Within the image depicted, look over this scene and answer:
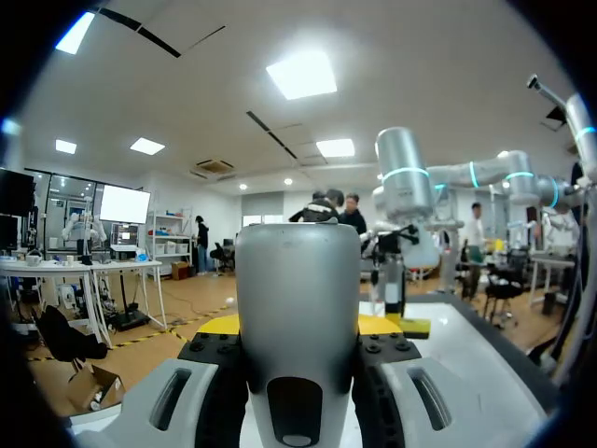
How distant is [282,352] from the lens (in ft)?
0.208

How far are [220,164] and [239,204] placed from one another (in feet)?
7.413

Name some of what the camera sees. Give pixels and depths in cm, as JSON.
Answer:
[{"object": "probe", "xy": [296, 281], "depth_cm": 6.5}]

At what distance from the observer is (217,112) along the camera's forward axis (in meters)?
2.111

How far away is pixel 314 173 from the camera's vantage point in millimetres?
4323

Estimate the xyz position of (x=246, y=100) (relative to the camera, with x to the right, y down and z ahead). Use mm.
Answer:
(-682, -1575, 1946)

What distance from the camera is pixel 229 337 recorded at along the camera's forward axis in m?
0.074

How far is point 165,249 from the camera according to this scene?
12.256ft

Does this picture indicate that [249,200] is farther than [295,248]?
Yes

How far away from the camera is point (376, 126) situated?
247.2cm

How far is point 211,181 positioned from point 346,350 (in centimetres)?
550.9

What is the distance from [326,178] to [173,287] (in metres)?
4.116

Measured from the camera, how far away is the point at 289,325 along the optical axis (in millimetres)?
64

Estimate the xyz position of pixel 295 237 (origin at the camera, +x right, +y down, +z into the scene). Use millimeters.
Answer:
(-3, 2, 67)

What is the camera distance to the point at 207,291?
3.146 metres

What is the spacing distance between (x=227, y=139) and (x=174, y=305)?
8.919 ft

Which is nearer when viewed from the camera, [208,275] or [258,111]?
[258,111]

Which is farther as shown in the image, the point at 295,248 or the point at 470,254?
the point at 470,254
